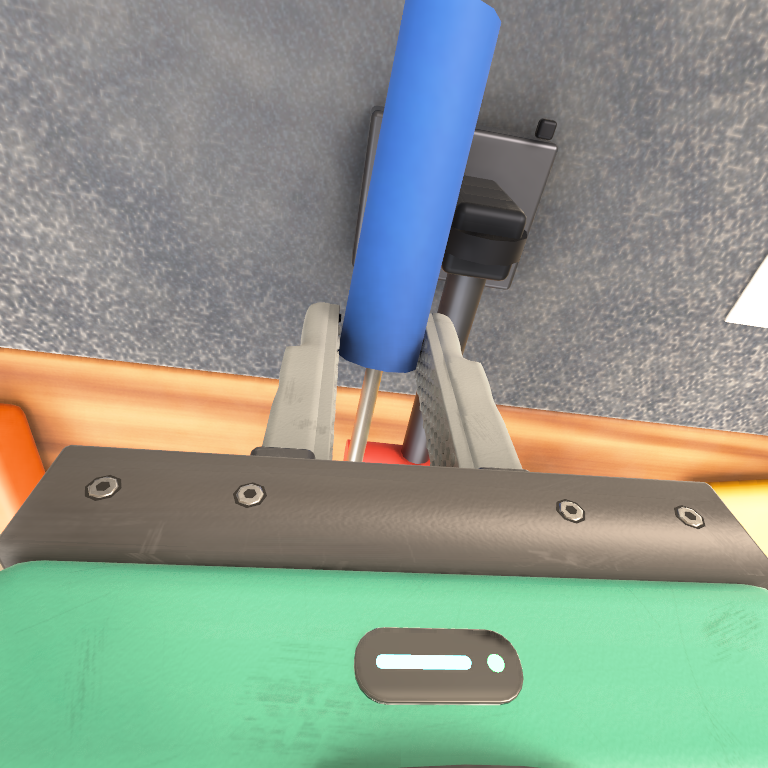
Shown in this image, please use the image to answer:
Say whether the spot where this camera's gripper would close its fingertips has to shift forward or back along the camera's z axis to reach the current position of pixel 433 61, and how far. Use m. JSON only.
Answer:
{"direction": "back", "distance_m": 0.047}

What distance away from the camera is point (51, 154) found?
10.45 inches

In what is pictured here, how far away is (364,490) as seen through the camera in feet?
0.245

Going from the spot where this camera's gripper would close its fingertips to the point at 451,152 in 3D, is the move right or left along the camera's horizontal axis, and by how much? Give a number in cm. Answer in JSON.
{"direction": "right", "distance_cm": 2.0}

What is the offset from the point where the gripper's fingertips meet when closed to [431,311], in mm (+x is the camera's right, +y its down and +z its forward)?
(35, -33, 167)

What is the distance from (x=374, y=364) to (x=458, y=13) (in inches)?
3.52

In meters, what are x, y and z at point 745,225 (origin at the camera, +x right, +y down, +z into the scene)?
(0.230, -0.101, 0.303)

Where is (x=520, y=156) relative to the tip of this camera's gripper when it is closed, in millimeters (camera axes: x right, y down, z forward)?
(74, -103, 87)

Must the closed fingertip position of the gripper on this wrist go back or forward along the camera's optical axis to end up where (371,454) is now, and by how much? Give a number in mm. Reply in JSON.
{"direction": "forward", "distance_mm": 110}

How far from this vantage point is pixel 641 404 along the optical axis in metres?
0.387

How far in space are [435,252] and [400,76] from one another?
0.045 metres

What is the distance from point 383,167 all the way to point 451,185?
0.019 m

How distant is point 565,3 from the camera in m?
0.234

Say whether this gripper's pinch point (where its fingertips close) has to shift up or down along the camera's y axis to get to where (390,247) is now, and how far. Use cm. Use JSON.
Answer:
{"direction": "up", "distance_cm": 2.0}

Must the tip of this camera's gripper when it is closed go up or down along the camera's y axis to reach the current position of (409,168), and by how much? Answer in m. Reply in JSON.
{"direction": "up", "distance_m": 0.039}

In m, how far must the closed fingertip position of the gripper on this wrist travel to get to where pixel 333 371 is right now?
0.044

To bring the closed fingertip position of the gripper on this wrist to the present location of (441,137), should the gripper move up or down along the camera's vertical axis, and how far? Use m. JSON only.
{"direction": "up", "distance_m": 0.046}

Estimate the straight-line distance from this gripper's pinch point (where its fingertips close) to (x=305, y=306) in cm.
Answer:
17.3

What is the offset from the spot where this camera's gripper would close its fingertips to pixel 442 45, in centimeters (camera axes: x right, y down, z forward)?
(1.6, -6.5, -4.8)

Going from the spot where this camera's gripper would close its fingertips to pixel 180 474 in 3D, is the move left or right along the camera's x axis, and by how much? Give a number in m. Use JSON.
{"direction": "left", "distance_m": 0.029}
